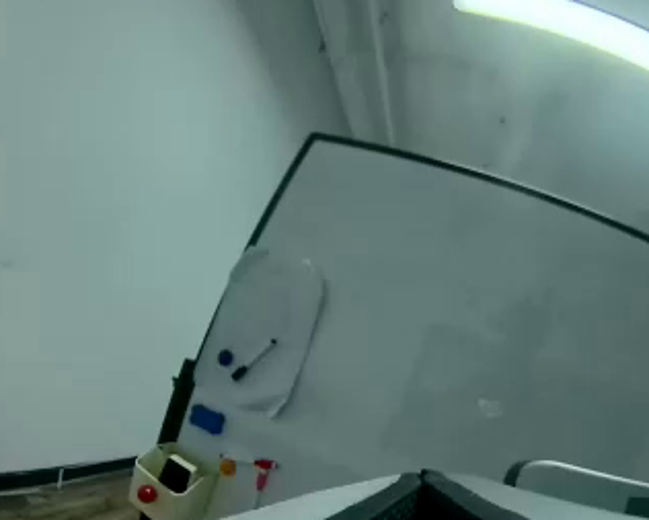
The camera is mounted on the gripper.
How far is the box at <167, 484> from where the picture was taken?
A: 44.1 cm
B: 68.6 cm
A

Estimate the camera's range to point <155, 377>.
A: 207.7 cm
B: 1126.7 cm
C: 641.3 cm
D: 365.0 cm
A

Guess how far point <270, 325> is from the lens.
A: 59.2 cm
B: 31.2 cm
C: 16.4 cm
A

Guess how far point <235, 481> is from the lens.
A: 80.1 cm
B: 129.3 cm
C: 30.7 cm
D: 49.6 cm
D

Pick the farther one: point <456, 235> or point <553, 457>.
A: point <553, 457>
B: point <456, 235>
B

